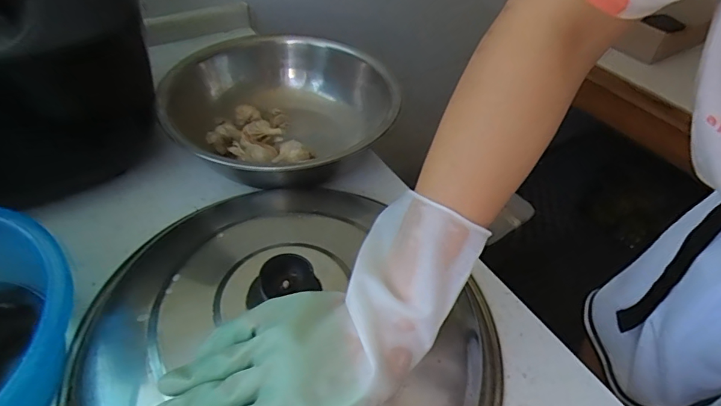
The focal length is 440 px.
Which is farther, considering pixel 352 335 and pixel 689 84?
pixel 689 84

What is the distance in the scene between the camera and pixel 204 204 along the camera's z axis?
1.639 ft

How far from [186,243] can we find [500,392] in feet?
1.074

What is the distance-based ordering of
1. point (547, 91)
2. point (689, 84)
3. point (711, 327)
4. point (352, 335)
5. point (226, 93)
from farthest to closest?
1. point (689, 84)
2. point (226, 93)
3. point (711, 327)
4. point (352, 335)
5. point (547, 91)

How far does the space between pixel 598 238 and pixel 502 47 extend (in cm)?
135.0

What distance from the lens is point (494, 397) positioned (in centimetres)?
36.7

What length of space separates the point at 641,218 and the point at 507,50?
54.24 inches

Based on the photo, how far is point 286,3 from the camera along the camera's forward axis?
2.696ft

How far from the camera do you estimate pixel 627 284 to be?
1.973 feet

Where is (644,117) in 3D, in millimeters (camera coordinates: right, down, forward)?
(713, -216, 1118)

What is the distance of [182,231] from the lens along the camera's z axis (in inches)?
17.68

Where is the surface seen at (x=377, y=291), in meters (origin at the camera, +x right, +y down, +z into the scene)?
(0.011, 0.060, 0.300)

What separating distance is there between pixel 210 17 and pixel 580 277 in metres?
1.288

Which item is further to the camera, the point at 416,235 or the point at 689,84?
the point at 689,84

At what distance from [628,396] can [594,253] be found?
0.938 m

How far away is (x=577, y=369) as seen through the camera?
38.7 centimetres

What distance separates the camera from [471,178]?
28.6cm

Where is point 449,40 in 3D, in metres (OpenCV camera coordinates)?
(0.212, -0.388, 1.063)

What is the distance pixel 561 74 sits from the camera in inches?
10.71

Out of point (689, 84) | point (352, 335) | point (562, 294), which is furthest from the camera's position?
point (562, 294)

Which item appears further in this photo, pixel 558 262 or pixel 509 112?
pixel 558 262

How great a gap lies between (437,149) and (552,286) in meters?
1.297

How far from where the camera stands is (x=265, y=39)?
606mm
